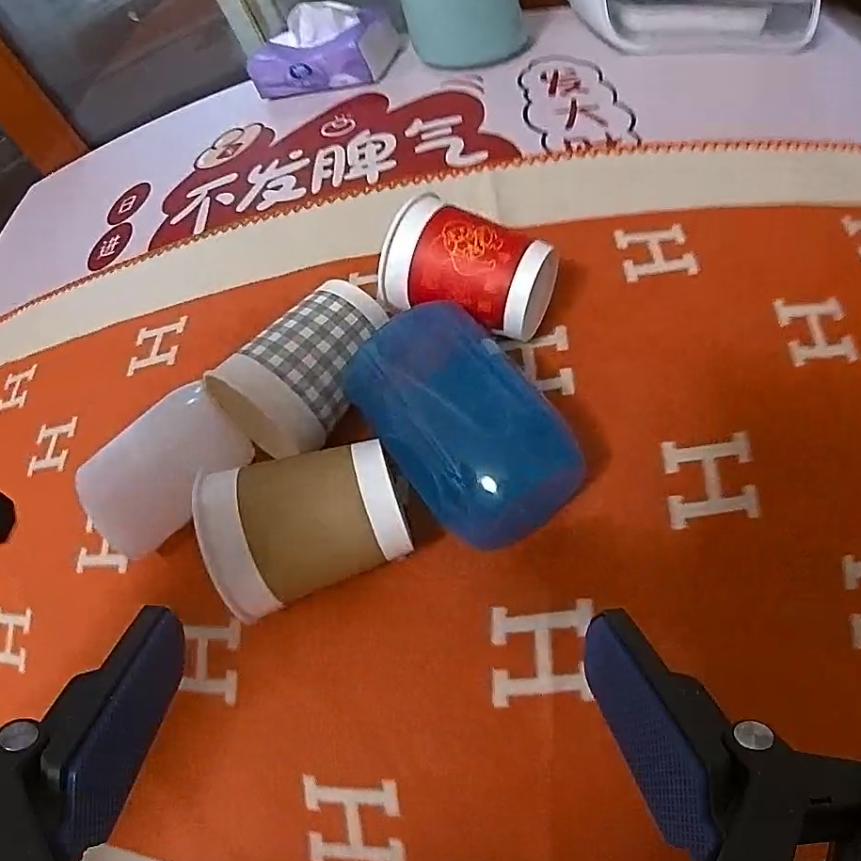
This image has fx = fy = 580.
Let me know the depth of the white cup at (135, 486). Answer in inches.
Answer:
About 11.3 in.
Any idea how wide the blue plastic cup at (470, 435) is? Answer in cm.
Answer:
The blue plastic cup at (470, 435): about 6.8 cm.
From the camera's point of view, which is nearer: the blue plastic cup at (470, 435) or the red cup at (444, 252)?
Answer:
Pretty sure it's the blue plastic cup.
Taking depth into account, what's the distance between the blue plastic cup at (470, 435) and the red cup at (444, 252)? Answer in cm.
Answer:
Around 10.3 cm, point to point.
